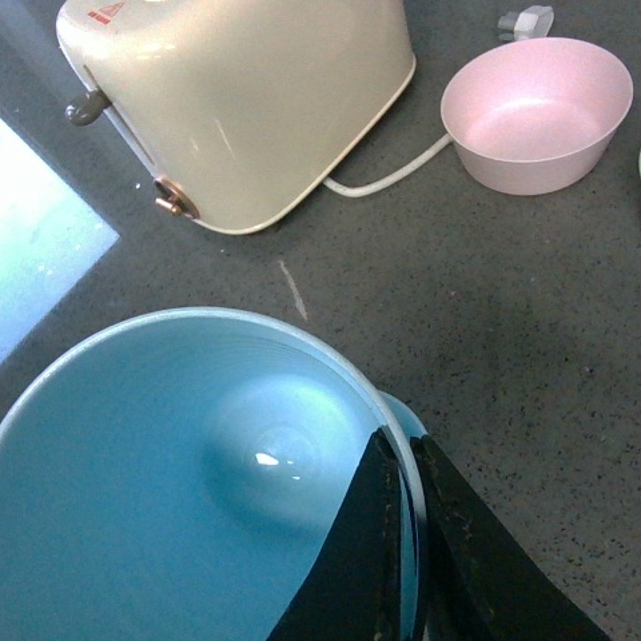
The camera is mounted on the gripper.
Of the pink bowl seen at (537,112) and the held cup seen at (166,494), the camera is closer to the held cup.
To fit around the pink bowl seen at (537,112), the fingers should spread 0.114 meters.
